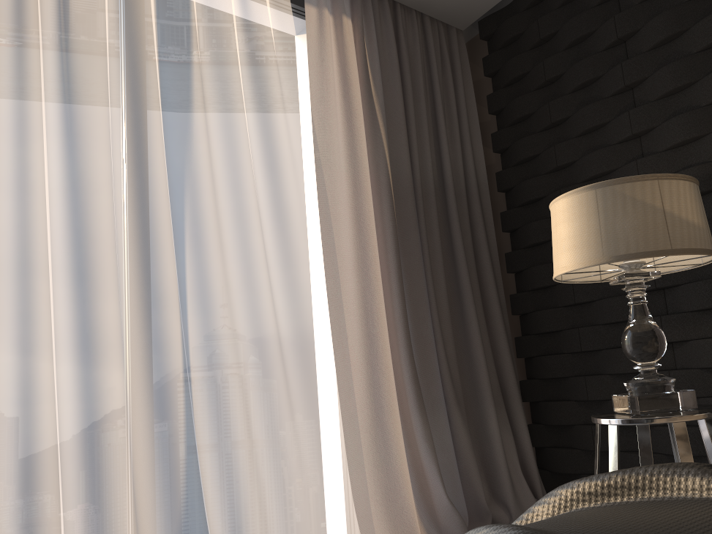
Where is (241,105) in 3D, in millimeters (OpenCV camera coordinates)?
(-412, -592, 2418)

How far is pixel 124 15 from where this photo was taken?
7.41ft

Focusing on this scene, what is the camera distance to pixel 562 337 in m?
2.70

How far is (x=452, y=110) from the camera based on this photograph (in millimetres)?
3121

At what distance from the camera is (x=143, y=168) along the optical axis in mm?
2165

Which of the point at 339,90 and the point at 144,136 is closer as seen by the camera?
the point at 144,136

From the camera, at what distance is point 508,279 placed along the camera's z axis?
310 centimetres

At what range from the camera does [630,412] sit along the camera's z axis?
5.61ft

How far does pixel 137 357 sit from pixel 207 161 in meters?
0.69

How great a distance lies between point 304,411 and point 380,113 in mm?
1275

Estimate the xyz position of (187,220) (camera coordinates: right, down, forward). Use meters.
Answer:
(-0.56, -0.16, 2.27)

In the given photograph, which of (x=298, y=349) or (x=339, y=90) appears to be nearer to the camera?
(x=298, y=349)

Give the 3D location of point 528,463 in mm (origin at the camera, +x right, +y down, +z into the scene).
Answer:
(748, 854, 2737)

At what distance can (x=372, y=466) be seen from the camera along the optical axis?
2.46 metres

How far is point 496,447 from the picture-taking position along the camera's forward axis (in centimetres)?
263

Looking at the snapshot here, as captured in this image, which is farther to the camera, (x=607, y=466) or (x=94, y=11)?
(x=607, y=466)

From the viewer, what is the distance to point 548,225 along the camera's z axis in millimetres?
2767

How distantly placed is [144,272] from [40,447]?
1.91 ft

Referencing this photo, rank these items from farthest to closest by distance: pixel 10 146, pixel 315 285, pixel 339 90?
pixel 339 90 > pixel 315 285 > pixel 10 146

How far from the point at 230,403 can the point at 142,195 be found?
2.39 ft

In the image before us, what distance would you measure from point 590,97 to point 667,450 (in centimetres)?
143

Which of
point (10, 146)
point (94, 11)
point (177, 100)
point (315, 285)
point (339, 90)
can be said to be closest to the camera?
point (10, 146)

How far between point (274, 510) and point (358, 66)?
184 cm
